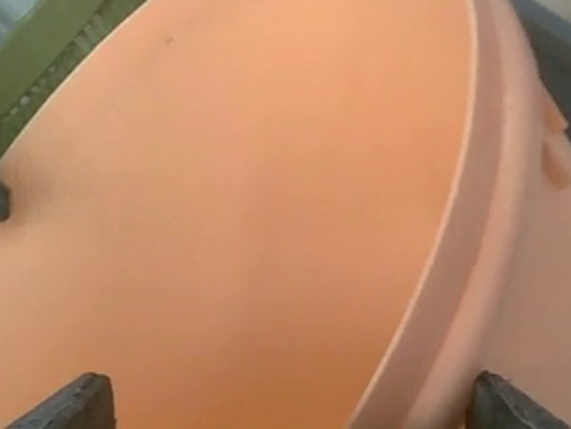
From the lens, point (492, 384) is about 13.2cm away.
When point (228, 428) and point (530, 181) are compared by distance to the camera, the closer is point (530, 181).
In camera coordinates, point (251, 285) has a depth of 29.7cm.
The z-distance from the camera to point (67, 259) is 30.6cm.
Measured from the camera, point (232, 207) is 30.2cm away.
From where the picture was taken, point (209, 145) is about 30.3cm away.
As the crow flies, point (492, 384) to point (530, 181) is 4.8cm.
